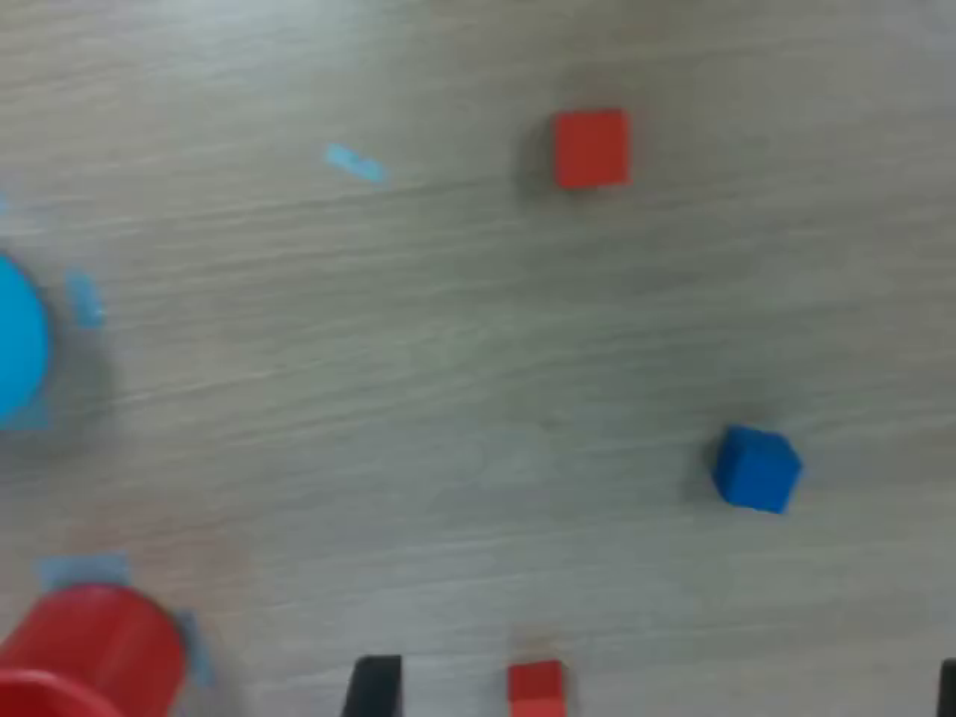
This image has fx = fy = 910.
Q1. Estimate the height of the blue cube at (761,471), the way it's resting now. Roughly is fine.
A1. 0.03 meters

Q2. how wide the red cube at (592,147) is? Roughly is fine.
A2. 0.03 meters

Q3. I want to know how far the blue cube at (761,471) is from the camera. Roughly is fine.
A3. 0.37 meters

